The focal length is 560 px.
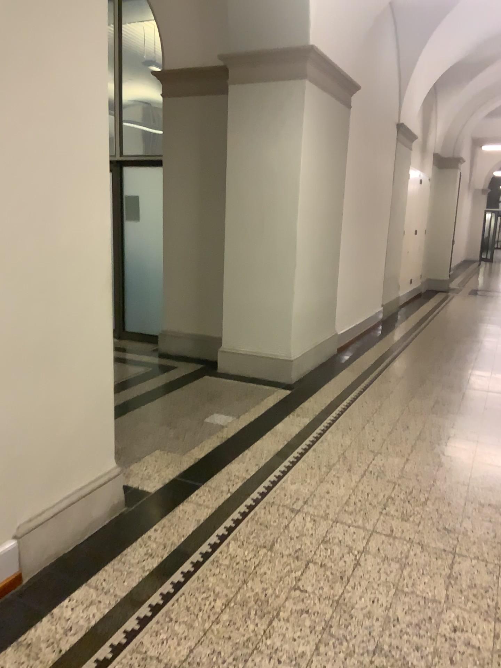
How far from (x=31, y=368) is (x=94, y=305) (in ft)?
1.57

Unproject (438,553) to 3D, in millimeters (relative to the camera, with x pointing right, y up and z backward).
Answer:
(908, -1089, -2680)

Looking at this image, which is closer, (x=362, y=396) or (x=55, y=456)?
(x=55, y=456)

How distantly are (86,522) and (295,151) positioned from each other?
11.7 feet

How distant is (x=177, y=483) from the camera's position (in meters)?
3.27

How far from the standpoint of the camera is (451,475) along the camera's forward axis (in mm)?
3506

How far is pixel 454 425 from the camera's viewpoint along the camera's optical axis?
432 cm

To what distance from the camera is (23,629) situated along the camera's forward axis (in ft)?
6.91

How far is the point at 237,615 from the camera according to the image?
2.21 meters

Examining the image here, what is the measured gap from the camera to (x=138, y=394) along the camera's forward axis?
15.8 feet

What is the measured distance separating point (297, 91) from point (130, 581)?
166 inches

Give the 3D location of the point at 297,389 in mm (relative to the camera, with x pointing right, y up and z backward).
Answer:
(424, -549, -4926)

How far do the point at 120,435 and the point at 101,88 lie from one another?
2.31 metres

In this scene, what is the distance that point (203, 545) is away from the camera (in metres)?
2.67

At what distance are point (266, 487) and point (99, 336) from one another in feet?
4.32

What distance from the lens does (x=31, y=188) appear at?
224 cm

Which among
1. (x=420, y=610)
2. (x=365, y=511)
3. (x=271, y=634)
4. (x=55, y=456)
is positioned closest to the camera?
(x=271, y=634)

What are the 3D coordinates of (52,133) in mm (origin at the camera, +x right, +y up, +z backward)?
(-820, 804, -2316)

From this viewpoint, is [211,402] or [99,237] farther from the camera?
[211,402]

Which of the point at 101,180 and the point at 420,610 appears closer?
the point at 420,610

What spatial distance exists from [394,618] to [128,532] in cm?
130

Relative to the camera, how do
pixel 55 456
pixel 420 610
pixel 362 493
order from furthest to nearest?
pixel 362 493 > pixel 55 456 > pixel 420 610

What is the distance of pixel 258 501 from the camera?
309 cm
